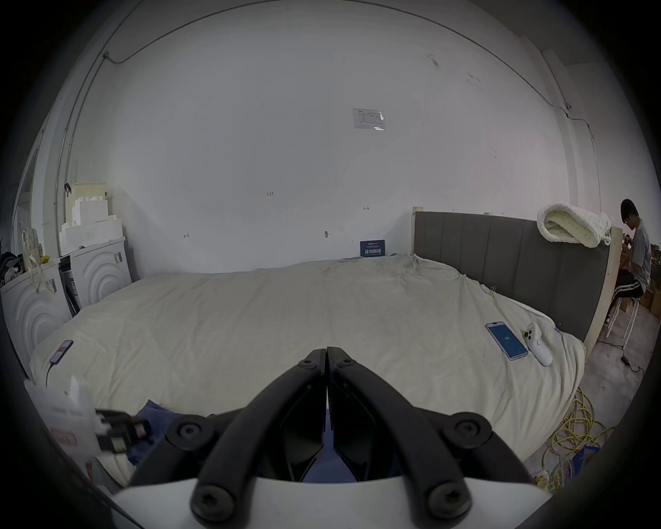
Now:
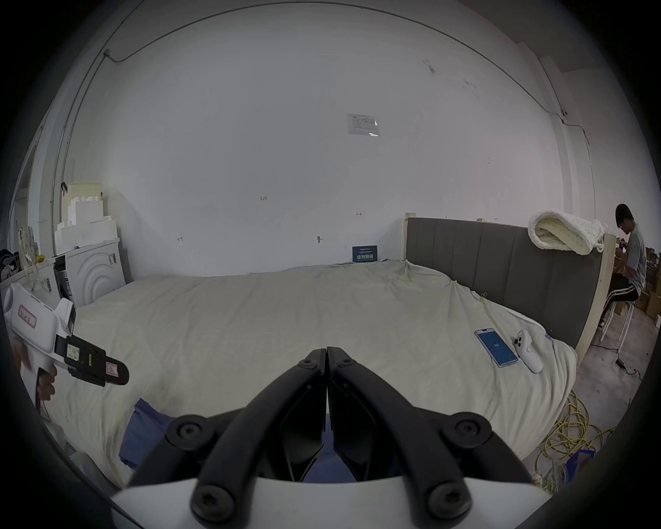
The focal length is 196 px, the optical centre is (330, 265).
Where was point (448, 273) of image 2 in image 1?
[456, 267]
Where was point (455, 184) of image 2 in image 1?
[461, 177]
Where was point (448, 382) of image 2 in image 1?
[460, 375]
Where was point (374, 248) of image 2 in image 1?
[382, 242]
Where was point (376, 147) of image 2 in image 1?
[382, 142]
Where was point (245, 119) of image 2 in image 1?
[249, 115]
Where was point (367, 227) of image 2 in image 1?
[374, 221]
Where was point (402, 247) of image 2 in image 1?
[410, 241]
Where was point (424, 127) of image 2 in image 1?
[429, 121]
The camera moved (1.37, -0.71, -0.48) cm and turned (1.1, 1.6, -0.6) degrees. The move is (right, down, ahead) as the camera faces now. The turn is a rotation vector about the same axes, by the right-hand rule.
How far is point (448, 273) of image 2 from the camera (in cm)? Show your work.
Match in image 1: (456, 267)
Lens distortion: too large to triangulate
Depth by eye ≈ 80.8 cm
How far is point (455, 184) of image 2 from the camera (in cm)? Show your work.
Match in image 1: (461, 177)
Lens distortion: too large to triangulate
Depth by eye ≈ 128.8 cm
